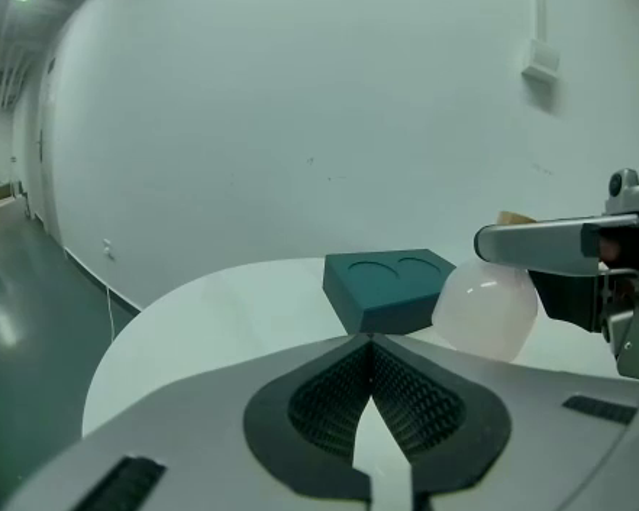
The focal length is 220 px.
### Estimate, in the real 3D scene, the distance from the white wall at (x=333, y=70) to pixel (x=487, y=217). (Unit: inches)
21.1 inches

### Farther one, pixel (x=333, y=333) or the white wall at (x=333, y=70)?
The white wall at (x=333, y=70)

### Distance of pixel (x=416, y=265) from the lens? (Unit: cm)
37.5 centimetres

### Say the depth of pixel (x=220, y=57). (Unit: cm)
49.6 centimetres

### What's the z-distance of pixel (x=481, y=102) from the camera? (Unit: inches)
13.1 inches

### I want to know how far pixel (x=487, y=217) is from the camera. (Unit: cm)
43.3 centimetres

